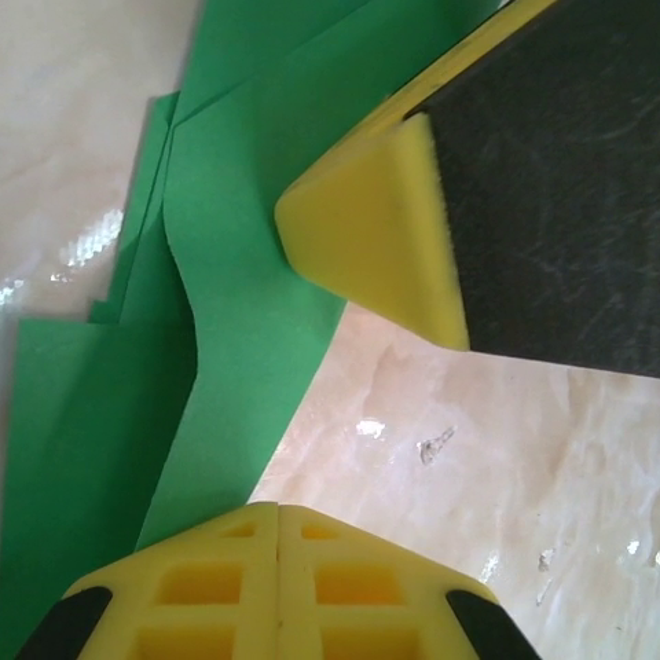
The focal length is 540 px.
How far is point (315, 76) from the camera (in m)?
0.111
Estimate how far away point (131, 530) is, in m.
0.090
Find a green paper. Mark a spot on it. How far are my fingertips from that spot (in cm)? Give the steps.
Where the fingertips would meet: pixel (279, 532), depth ≈ 9.4 cm
Green paper: pixel (101, 391), depth ≈ 8.7 cm
Ahead = object depth − fingertip depth = 8.7 − 9.4 = -0.7 cm
Right of the fingertips ≈ -2.9 cm
Down from the fingertips ≈ -2.5 cm
Straight-line distance = √(ahead² + right² + down²) = √((-0.7)² + (-2.9)² + (-2.5)²) = 3.9 cm
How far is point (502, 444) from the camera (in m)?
0.156
